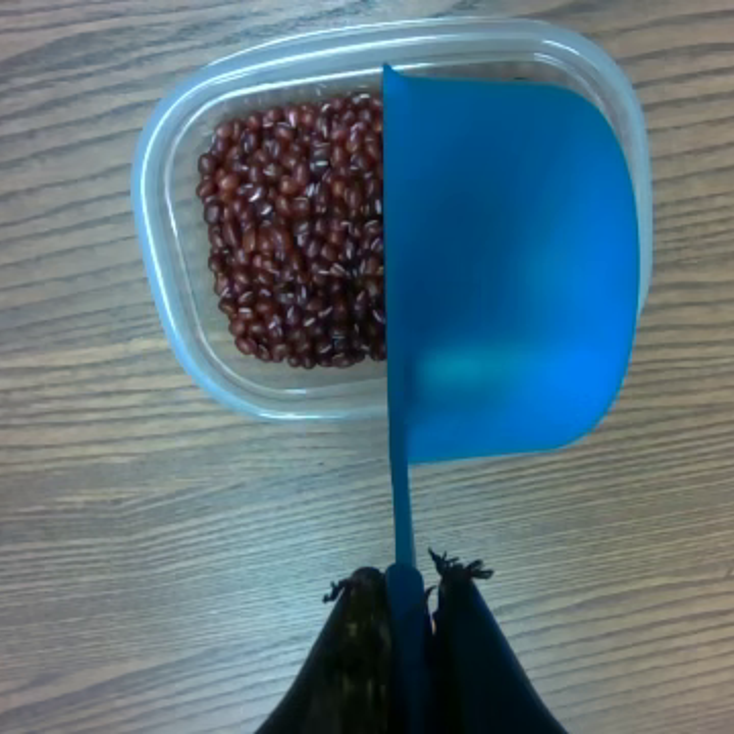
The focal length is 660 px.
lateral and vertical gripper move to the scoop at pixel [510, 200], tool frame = 2.0 cm to the right and 3.8 cm up
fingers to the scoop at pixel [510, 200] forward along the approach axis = 10.1 cm
